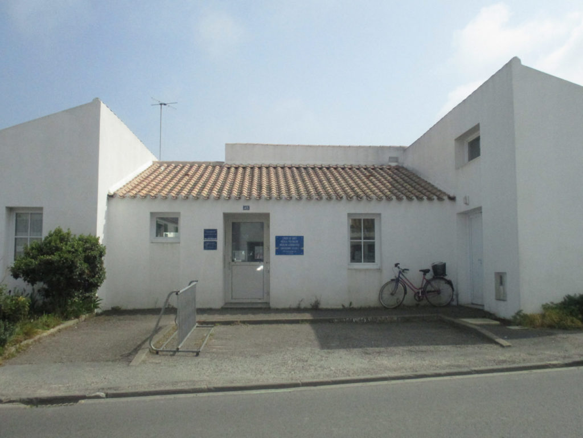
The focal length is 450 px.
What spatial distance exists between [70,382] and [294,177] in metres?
9.68

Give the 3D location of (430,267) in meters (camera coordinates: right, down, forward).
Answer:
(3.84, 1.35, 12.57)

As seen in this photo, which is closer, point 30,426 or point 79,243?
point 30,426

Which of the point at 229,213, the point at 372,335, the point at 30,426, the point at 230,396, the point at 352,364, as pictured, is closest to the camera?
the point at 30,426

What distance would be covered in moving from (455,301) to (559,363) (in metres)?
5.44

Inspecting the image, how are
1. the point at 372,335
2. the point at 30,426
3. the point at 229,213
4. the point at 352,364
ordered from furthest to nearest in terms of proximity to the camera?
the point at 229,213
the point at 372,335
the point at 352,364
the point at 30,426

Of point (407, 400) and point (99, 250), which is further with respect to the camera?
point (99, 250)

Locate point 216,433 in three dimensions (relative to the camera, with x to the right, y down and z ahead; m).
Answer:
(-0.77, 2.18, 4.62)

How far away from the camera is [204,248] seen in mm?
12117

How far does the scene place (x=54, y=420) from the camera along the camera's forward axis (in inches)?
202

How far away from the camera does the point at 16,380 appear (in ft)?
21.6

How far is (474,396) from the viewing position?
18.3 feet

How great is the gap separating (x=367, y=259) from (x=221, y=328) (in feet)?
15.4

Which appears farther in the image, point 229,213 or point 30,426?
point 229,213

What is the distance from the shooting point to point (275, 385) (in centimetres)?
634

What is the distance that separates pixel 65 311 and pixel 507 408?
910cm

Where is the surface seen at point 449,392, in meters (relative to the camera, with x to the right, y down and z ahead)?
(2.02, 2.22, 5.81)

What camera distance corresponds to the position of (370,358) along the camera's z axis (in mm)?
7637

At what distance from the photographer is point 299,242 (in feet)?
40.2

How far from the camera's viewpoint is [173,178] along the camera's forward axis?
14398 mm

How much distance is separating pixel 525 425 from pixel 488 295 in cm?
667

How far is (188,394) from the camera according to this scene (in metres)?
6.04

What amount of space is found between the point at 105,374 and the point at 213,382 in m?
1.76
